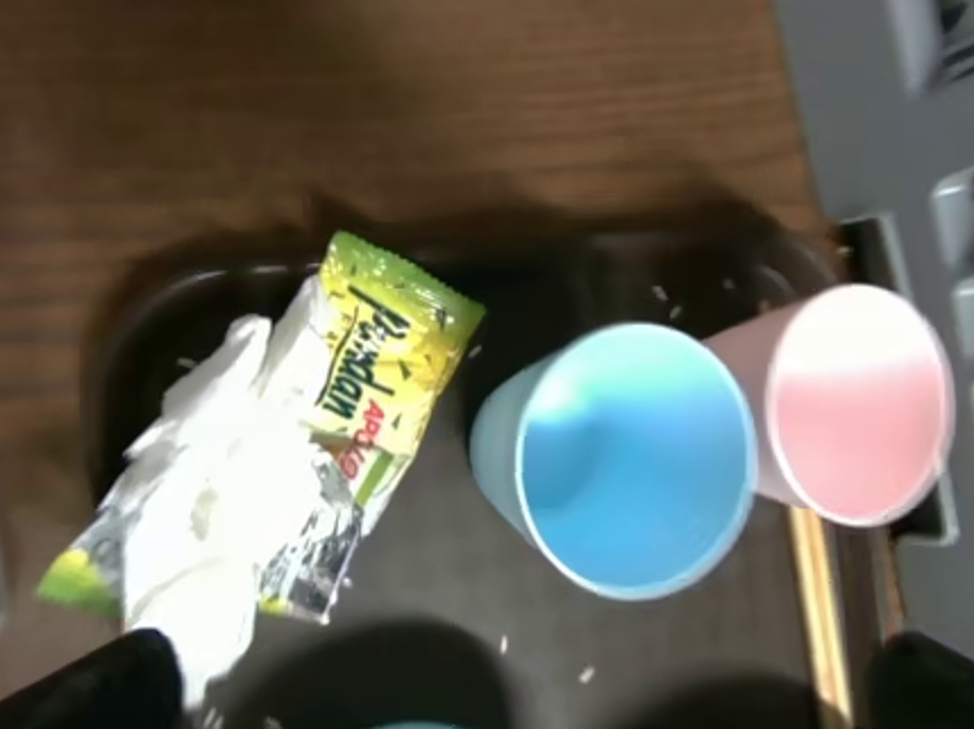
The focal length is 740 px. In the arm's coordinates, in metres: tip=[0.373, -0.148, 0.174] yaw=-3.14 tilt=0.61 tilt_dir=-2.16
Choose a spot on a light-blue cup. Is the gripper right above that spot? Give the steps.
Light-blue cup: pixel (611, 439)
Spot straight below the gripper: (348, 523)
Error right in the image ≈ 0.095 m
Error up in the image ≈ 0.030 m
Image right, in the arm's axes = (cos(yaw), sin(yaw)) = (cos(-3.14), sin(-3.14)) = (-1.000, -0.002)
Image up, in the arm's axes = (-sin(yaw), cos(yaw)) = (0.002, -1.000)
Move = error right × image right + error up × image up = 0.095 × (-1.000, -0.002) + 0.030 × (0.002, -1.000) = (-0.095, -0.030) m
Target = tip + move = (0.373, -0.148) + (-0.095, -0.030) = (0.278, -0.178) m
Distance to move = √((-0.095)² + (-0.030)²) = 0.100 m
Lined up (within 0.02 m)? 0.100 ≥ 0.02, so no
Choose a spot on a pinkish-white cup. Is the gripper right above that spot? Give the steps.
Pinkish-white cup: pixel (834, 359)
Spot straight below the gripper: (348, 523)
Error right in the image ≈ 0.168 m
Error up in the image ≈ 0.060 m
Image right, in the arm's axes = (cos(yaw), sin(yaw)) = (cos(-3.14), sin(-3.14)) = (-1.000, -0.002)
Image up, in the arm's axes = (-sin(yaw), cos(yaw)) = (0.002, -1.000)
Move = error right × image right + error up × image up = 0.168 × (-1.000, -0.002) + 0.060 × (0.002, -1.000) = (-0.168, -0.060) m
Target = tip + move = (0.373, -0.148) + (-0.168, -0.060) = (0.205, -0.208) m
Distance to move = √((-0.168)² + (-0.060)²) = 0.178 m
Lined up (within 0.02 m)? 0.178 ≥ 0.02, so no
